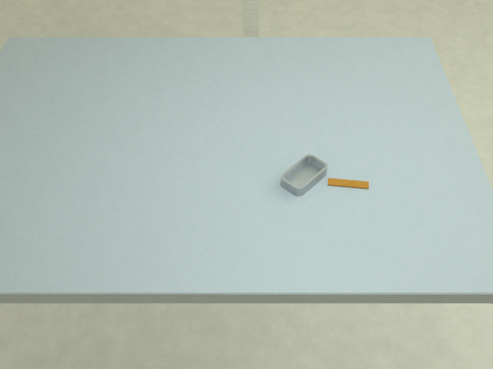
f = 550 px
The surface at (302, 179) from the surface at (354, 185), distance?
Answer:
~9.5 cm
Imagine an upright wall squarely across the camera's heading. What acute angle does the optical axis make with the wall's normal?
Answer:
~46°
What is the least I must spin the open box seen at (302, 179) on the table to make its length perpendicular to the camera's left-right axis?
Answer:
~44°
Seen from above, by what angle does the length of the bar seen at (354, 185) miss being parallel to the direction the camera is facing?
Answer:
~81°
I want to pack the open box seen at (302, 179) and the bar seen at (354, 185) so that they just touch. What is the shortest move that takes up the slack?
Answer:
~0.8 cm
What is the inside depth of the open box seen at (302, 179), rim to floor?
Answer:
~1.6 cm
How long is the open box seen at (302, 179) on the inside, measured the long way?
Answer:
~7.9 cm
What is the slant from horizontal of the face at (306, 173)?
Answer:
~0°
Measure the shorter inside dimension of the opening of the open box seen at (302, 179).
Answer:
~4.1 cm
